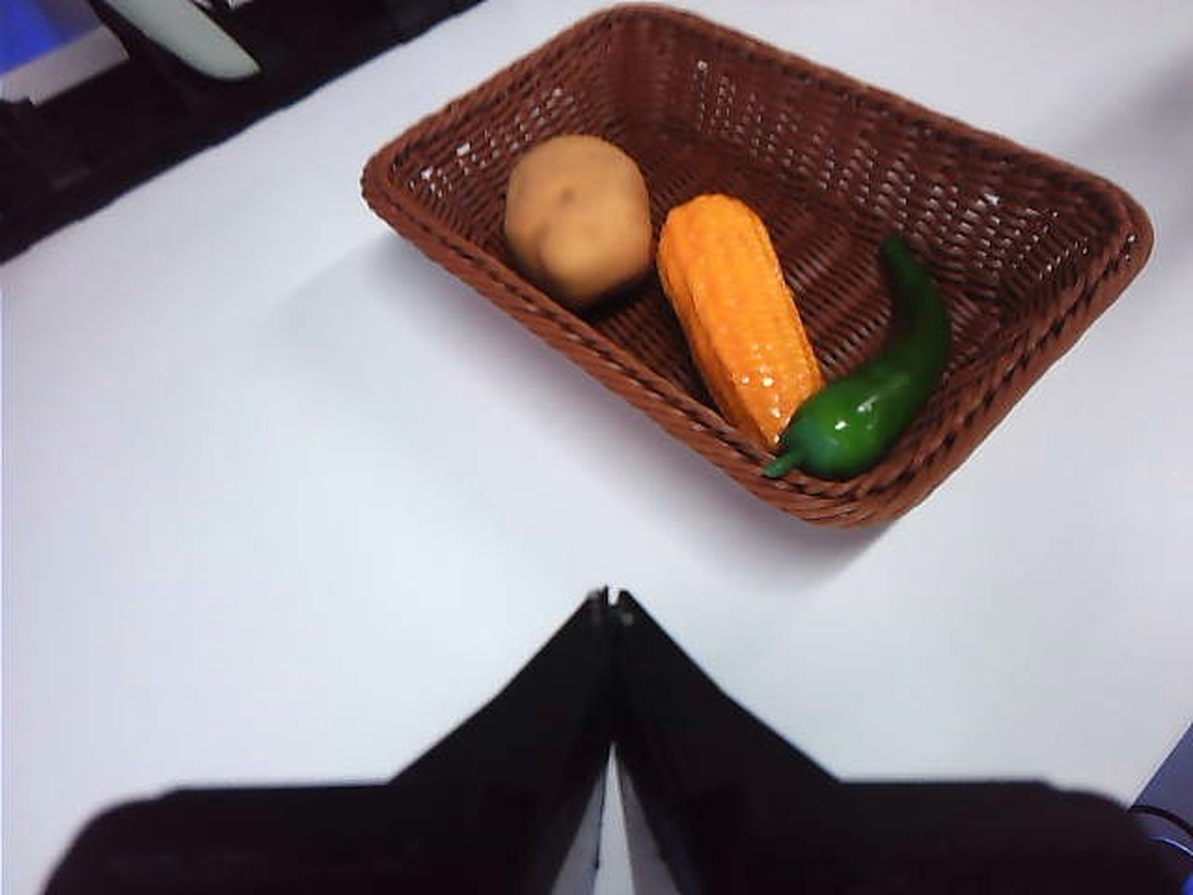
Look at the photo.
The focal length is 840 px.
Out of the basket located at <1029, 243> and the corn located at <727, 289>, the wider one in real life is the basket.
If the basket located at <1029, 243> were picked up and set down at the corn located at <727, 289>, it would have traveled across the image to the left.
